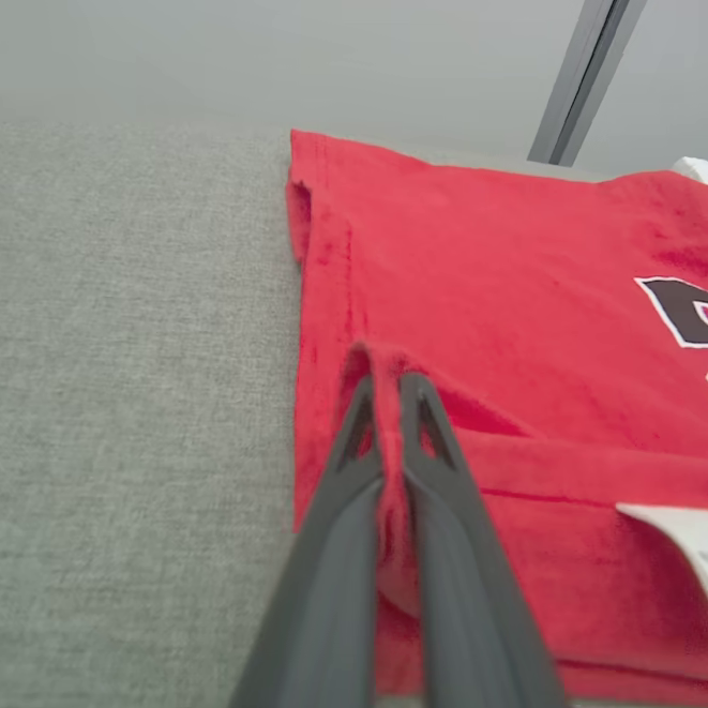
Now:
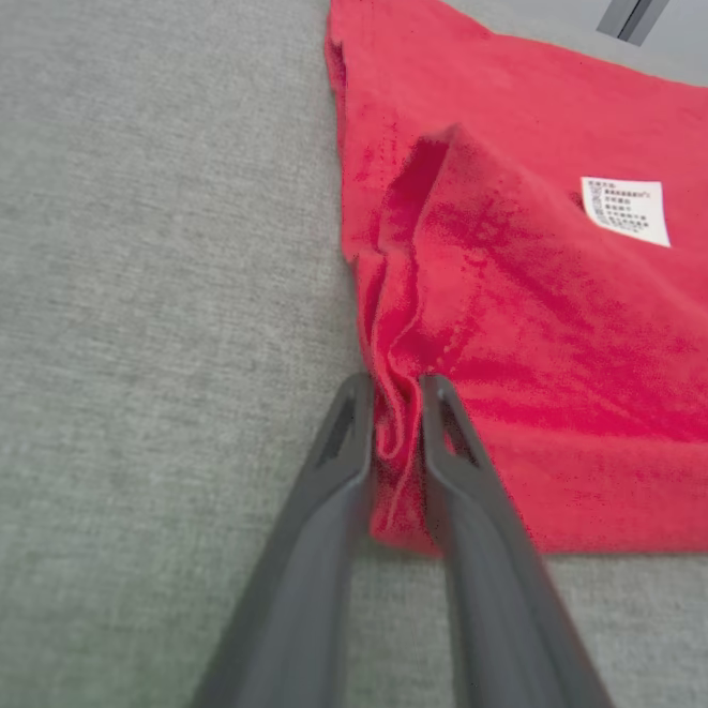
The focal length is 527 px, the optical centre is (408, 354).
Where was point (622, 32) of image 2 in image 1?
[565, 131]
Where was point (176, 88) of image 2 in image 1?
[10, 458]
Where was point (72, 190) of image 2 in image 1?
out of view
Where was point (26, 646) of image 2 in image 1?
out of view
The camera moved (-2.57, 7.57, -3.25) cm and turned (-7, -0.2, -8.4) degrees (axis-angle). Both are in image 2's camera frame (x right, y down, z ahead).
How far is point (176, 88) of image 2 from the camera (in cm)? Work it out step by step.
In image 1: (10, 458)
Lens distortion: too large to triangulate
Depth ≈ 15.6 cm
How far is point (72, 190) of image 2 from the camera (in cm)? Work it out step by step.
In image 1: out of view, so can't triangulate
Depth ≈ 12.4 cm
